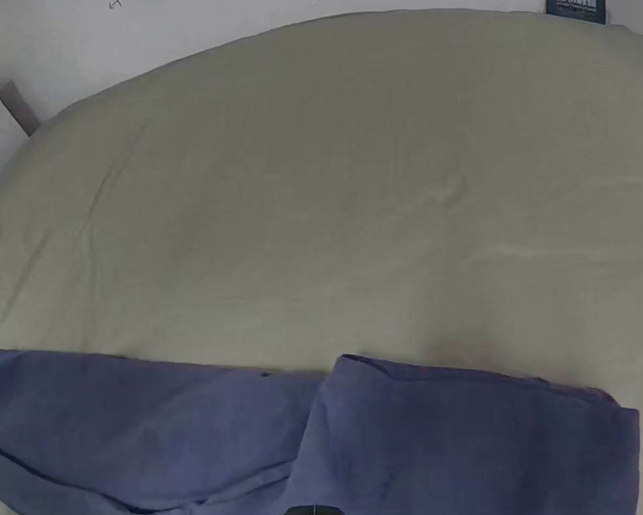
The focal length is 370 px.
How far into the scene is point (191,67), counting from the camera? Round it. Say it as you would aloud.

eighty-five centimetres

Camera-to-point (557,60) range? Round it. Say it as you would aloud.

forty-seven centimetres

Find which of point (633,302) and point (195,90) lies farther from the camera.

point (195,90)

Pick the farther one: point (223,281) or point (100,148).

point (100,148)

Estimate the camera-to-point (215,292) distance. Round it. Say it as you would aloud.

thirty centimetres

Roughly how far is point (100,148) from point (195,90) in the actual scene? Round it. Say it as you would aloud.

twenty-one centimetres

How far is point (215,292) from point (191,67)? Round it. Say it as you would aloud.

eighty centimetres

